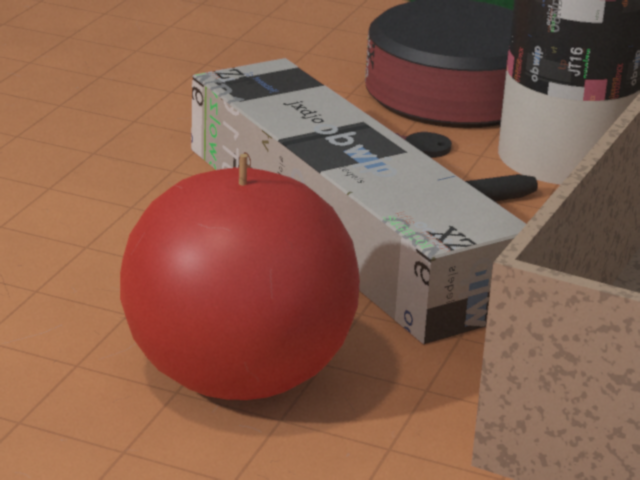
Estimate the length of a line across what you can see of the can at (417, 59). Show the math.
True span ≈ 6.8 cm
Opposite edges: (367, 54), (506, 68)
Span in the image = sqrt((506 - 367)^2 + (68 - 54)^2) = 140 px
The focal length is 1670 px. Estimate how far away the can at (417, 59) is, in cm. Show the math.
Distance = focal length * true span / span in the image = 1670 * 6.8 / 140 = 81.1 cm
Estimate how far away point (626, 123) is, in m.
0.597
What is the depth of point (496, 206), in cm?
62.0
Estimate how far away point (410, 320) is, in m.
0.604
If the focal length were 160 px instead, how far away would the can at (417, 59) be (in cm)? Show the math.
Distance = focal length * true span / span in the image = 160 * 6.8 / 140 = 7.8 cm
